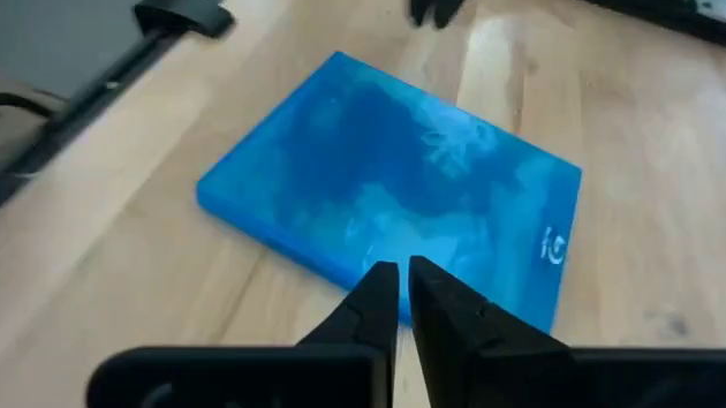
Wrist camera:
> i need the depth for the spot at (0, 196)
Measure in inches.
6.4 in
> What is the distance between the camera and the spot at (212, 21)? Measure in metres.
0.246 m
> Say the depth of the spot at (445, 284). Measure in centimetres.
8.5 cm
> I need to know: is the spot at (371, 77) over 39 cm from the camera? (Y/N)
N
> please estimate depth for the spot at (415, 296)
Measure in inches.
3.8 in
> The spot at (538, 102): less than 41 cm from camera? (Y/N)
Y
